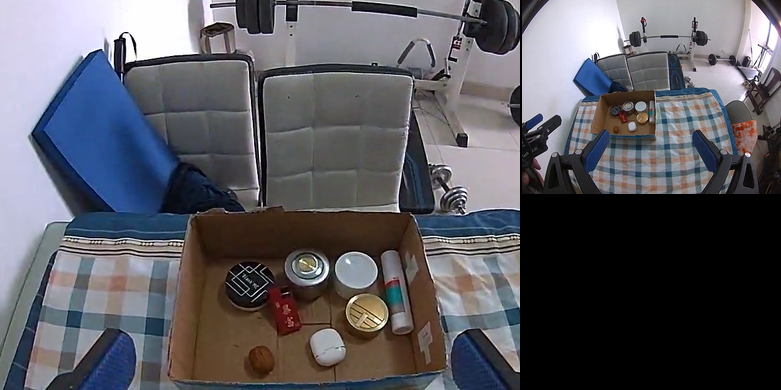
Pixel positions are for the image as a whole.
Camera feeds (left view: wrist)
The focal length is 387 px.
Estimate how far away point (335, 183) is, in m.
1.06
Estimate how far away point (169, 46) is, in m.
1.41
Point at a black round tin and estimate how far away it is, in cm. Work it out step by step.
Position in the image: (249, 285)
Opposite edges: (226, 275), (268, 293)
Apparent span = sqrt((268 - 226)**2 + (293 - 275)**2) = 46 px
True span ~ 6.8 cm
Depth = focal length * true span / apparent span = 387 * 6.8 / 46 = 57.2 cm
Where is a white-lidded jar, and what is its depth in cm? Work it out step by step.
Position in the image: (356, 273)
Opposite edges: (346, 252), (361, 293)
Apparent span = sqrt((361 - 346)**2 + (293 - 252)**2) = 44 px
True span ~ 6.6 cm
Depth = focal length * true span / apparent span = 387 * 6.6 / 44 = 58.0 cm
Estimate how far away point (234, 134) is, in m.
1.05
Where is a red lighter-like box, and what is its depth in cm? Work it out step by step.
Position in the image: (284, 318)
Opposite edges: (276, 287), (292, 333)
Apparent span = sqrt((292 - 276)**2 + (333 - 287)**2) = 49 px
True span ~ 7.2 cm
Depth = focal length * true span / apparent span = 387 * 7.2 / 49 = 56.9 cm
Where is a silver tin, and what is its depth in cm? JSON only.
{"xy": [306, 273], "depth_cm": 55.6}
